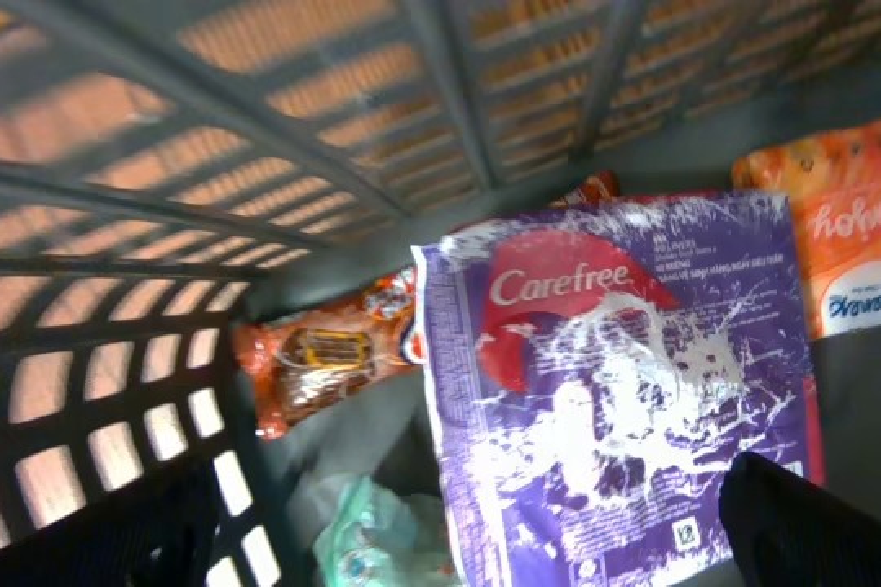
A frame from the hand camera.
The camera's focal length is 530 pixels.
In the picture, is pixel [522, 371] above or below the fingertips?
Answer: Above.
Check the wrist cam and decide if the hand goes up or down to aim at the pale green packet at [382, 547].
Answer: down
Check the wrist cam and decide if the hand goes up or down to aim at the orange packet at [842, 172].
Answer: up
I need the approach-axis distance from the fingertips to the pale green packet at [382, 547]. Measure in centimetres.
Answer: 7.1
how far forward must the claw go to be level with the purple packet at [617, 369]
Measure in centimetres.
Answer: 4.9
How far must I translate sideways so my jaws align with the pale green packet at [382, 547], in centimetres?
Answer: left 3.2
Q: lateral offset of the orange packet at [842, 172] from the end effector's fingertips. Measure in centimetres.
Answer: right 13.5
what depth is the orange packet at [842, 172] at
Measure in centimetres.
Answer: 18.8
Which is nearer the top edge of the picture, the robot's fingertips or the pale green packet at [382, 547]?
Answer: The robot's fingertips.
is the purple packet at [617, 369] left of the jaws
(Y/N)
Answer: N.
